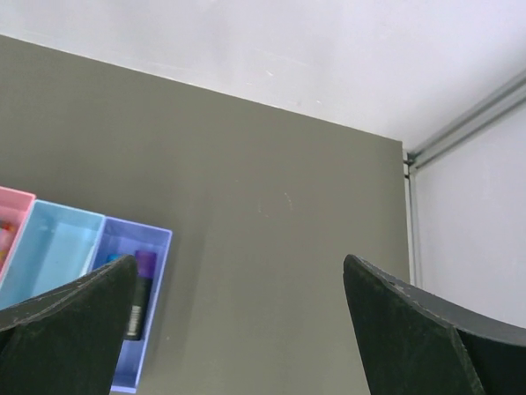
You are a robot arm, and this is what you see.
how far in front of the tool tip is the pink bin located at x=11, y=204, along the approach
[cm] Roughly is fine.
19
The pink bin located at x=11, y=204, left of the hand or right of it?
left
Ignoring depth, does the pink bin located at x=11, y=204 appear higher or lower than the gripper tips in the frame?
higher
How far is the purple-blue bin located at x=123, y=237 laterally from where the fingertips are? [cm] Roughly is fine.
left 15
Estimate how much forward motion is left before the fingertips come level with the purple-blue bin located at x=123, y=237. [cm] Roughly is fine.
18
